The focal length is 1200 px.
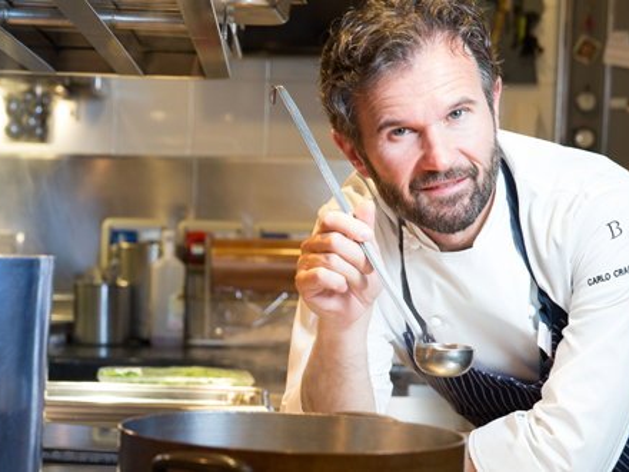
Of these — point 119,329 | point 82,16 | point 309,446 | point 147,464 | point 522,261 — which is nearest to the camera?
point 147,464

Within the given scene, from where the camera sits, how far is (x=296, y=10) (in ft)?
12.4

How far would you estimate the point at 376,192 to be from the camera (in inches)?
70.7

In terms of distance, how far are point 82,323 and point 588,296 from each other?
7.70ft

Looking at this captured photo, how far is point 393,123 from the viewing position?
5.02 feet

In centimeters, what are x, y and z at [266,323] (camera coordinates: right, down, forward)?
(-14, 27, 362)

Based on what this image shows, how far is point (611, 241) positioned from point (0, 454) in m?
0.98

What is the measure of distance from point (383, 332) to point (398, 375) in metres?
1.47

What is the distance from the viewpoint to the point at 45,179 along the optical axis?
4077mm

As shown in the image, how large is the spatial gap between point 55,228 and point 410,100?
275cm

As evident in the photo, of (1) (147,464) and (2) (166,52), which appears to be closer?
(1) (147,464)

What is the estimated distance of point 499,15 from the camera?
4046 millimetres

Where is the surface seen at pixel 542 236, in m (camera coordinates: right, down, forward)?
(0.31, 0.00, 1.61)

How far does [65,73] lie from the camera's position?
1.87 metres

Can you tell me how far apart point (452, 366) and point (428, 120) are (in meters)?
0.31

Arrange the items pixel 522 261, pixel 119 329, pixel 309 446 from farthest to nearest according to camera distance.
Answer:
pixel 119 329 > pixel 522 261 > pixel 309 446

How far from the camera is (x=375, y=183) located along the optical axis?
167 centimetres

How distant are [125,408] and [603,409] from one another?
31.8 inches

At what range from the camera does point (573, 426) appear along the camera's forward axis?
1.47 meters

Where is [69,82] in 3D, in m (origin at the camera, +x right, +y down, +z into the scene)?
(-0.81, -0.51, 3.95)

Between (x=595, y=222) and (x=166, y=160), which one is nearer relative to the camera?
(x=595, y=222)

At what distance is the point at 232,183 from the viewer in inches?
161

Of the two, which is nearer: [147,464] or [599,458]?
[147,464]
